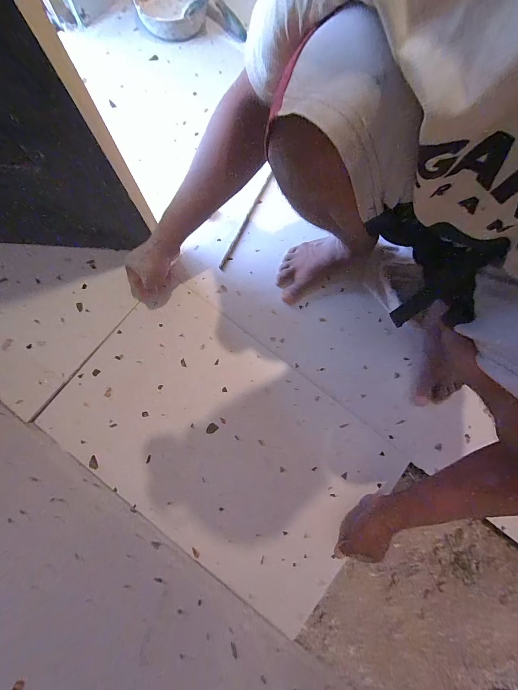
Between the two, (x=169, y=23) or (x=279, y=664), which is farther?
(x=169, y=23)

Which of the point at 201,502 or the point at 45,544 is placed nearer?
the point at 45,544

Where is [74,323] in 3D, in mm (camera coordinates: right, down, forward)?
(-363, -44, 571)

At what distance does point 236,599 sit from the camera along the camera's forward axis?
49.6 centimetres

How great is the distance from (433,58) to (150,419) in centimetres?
57.9

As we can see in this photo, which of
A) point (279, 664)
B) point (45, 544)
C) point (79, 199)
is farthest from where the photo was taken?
point (79, 199)

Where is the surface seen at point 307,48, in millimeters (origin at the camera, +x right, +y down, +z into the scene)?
(31, -193, 183)

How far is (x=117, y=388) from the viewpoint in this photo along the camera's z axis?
0.564 m

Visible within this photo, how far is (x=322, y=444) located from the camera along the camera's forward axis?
551 mm

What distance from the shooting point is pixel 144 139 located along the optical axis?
65.7cm

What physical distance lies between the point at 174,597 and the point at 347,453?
1.128 ft

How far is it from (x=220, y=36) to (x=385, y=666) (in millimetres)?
1381

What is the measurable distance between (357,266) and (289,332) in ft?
0.661

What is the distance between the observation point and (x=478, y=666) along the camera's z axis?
1.713 ft

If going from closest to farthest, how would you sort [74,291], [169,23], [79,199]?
[79,199]
[74,291]
[169,23]

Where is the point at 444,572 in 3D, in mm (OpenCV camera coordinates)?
(334, 408, 541)

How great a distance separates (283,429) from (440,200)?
0.434m

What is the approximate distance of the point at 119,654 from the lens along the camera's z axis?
300 mm

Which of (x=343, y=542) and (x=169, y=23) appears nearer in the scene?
(x=343, y=542)

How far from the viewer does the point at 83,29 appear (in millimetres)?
685

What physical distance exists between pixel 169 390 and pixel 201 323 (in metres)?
0.143

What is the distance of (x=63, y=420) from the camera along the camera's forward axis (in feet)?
1.798

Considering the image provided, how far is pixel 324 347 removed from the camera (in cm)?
58.5
